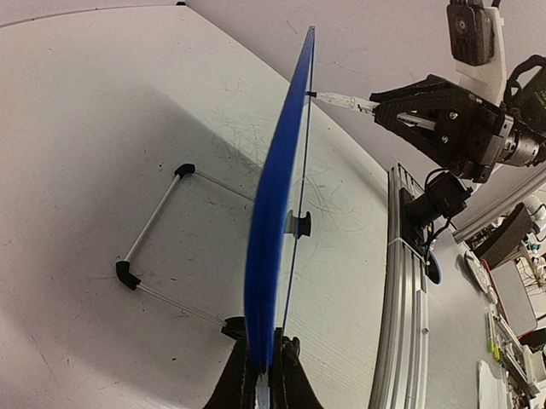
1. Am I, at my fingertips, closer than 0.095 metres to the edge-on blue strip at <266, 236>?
yes
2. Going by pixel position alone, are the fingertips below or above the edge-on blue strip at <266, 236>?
below
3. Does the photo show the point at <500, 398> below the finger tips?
yes
